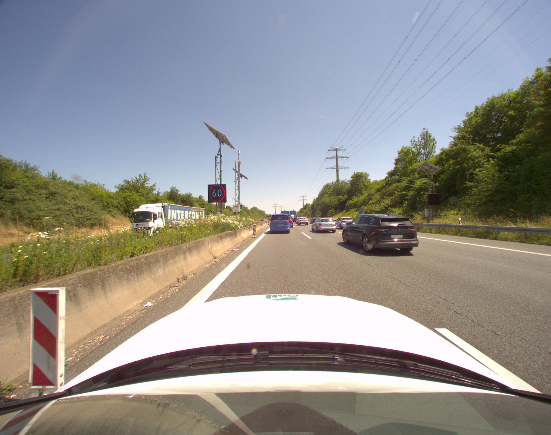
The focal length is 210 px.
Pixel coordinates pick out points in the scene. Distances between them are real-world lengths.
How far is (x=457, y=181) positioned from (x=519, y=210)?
26.3ft

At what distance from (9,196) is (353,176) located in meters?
63.6

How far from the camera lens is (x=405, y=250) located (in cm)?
849

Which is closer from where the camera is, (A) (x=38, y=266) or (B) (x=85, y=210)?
(A) (x=38, y=266)

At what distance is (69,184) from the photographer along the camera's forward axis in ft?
97.2

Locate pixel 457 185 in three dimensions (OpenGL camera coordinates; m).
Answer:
(18.22, 3.12, -21.05)

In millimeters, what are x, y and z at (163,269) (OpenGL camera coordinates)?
(-2573, -1151, -4564)

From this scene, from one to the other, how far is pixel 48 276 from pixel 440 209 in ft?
95.8

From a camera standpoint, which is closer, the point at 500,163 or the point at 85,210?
the point at 500,163

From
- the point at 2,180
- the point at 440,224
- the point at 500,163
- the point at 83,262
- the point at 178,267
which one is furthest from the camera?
the point at 2,180

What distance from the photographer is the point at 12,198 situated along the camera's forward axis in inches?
838

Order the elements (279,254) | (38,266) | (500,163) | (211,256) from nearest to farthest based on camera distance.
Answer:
(38,266)
(211,256)
(279,254)
(500,163)

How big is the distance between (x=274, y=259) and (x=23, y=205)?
30703mm

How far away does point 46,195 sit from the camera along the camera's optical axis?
2505 centimetres

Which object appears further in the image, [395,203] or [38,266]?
[395,203]

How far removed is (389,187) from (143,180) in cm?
5039

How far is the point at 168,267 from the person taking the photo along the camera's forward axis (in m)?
4.81

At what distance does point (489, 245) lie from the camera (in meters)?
9.65

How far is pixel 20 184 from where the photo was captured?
73.2 ft

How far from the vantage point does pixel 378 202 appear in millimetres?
37250

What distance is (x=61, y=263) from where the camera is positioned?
2819 millimetres

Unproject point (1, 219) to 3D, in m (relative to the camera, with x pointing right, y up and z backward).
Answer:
(-26.93, -0.31, -19.95)

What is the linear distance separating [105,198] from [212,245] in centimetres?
3620
